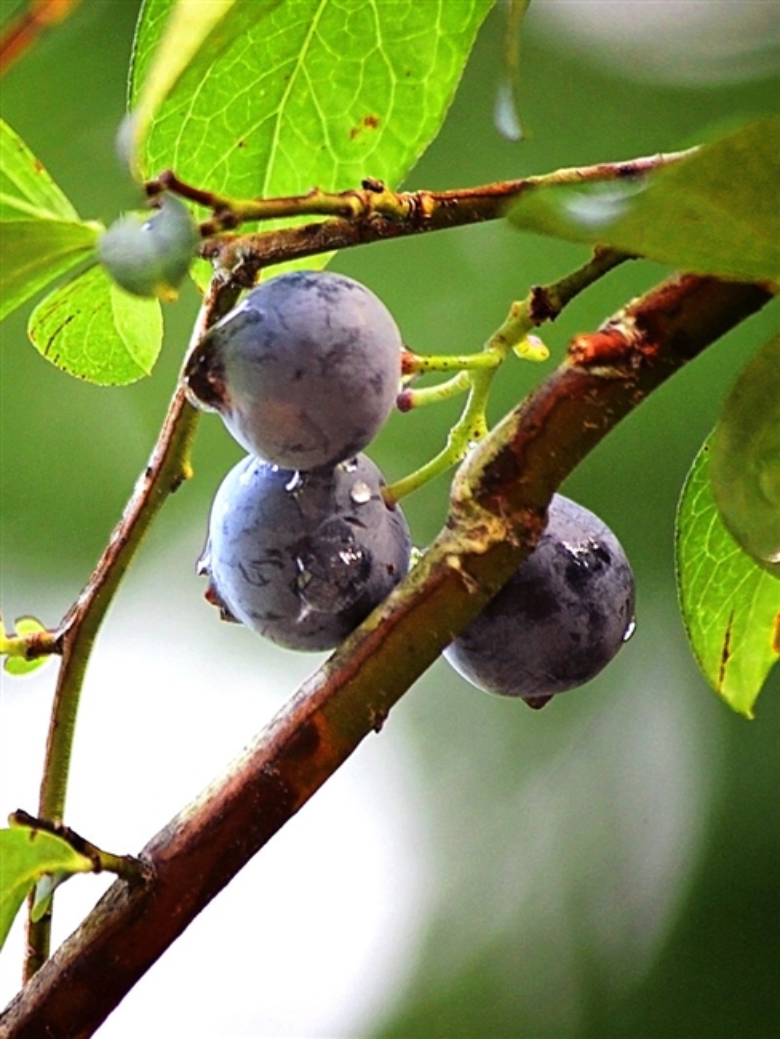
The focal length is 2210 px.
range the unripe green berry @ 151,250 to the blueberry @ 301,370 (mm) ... 19
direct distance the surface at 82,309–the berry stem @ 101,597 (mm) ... 32
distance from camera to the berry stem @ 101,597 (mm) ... 156
